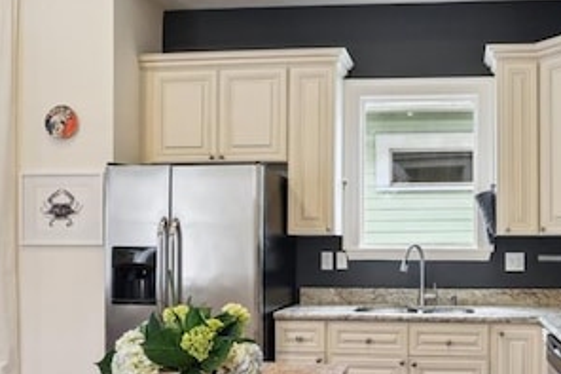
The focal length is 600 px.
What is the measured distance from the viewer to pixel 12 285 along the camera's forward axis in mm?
3931

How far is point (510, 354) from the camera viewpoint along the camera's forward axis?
3.08 meters

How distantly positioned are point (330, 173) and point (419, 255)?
769 millimetres

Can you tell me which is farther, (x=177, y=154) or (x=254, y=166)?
(x=177, y=154)

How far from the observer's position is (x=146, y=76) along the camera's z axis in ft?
13.8

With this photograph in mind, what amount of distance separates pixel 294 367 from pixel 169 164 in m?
1.77

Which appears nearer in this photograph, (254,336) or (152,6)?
(254,336)

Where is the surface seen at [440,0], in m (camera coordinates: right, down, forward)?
(1.06, -1.21, 3.99)

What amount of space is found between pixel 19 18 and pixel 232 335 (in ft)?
10.7

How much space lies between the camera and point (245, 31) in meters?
4.39

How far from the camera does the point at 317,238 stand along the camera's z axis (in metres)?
4.06

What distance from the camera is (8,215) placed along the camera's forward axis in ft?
13.1

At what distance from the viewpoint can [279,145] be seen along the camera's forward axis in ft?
12.8

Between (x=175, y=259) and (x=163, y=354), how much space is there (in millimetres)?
2023

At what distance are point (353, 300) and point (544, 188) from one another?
141 cm

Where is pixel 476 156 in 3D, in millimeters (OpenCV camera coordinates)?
(1278, -206, 3833)

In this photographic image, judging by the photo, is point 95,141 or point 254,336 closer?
point 254,336

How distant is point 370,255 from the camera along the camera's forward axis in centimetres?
393

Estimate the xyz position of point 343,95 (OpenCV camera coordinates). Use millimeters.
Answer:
(435, -593, 4088)

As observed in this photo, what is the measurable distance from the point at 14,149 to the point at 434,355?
277cm

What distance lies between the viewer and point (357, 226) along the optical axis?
13.1 ft
